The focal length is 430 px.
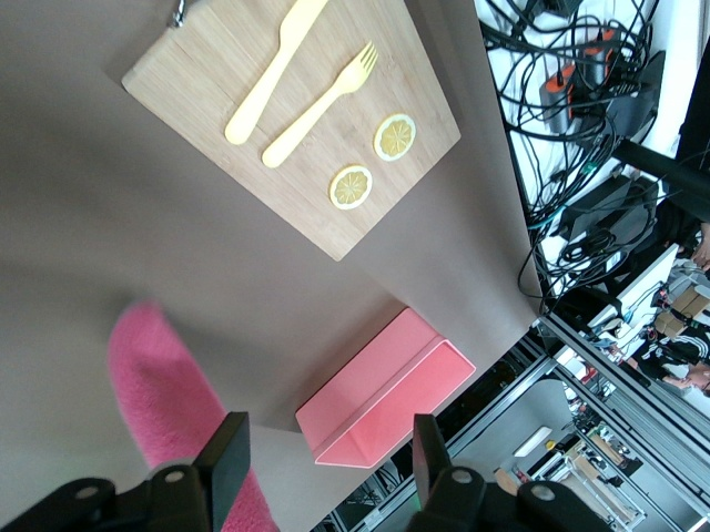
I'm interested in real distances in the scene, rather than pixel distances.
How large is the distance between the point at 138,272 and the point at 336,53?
0.985 feet

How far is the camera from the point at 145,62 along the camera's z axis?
33.4 cm

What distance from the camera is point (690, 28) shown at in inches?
29.22

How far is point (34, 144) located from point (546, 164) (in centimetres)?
74.9

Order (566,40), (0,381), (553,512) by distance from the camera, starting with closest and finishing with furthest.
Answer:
(553,512) → (0,381) → (566,40)

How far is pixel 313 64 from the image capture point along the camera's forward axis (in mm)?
407

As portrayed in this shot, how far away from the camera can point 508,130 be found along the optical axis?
2.161 feet

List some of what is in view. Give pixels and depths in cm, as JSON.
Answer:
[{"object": "cloth", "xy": [179, 400], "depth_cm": 41.6}]

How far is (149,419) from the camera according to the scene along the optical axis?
39.6 centimetres

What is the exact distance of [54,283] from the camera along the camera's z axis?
406 mm

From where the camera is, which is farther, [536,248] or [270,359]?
[536,248]

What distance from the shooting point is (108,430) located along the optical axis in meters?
0.57

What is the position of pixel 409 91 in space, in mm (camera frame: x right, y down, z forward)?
(59, -206, 491)

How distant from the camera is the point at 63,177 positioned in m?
0.36

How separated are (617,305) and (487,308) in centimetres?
108.2

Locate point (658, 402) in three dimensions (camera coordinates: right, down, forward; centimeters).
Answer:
(73.5, 32.4, 104.4)

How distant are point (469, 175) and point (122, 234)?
0.49 m

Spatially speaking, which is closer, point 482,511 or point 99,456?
point 482,511
